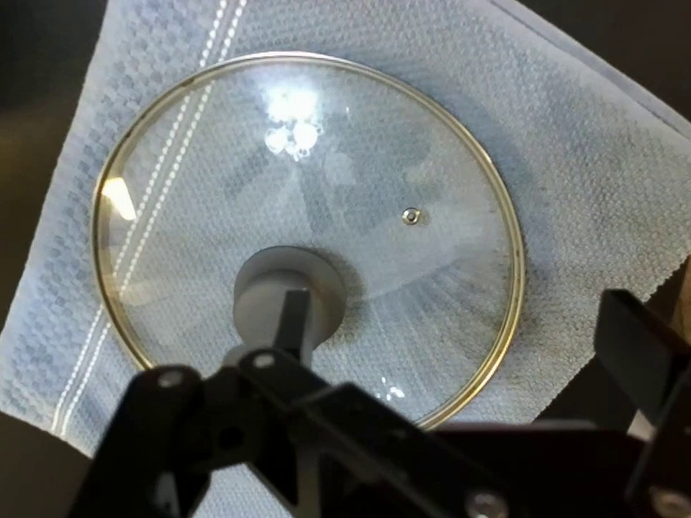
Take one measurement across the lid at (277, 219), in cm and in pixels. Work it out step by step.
Real span ≈ 25.9 cm
Opposite edges: (100, 183), (523, 271)
Span in pixels = sqrt((523 - 100)^2 + (271 - 183)^2) = 432 px
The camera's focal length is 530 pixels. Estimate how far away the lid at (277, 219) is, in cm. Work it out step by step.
Distance = focal length * real span / span in pixels = 530 * 25.9 / 432 = 31.8 cm
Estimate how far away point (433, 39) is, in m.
0.268
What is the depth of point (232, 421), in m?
0.113
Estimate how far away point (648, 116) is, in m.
0.258
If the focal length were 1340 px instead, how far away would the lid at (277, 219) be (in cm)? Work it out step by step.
Distance = focal length * real span / span in pixels = 1340 * 25.9 / 432 = 80.3 cm
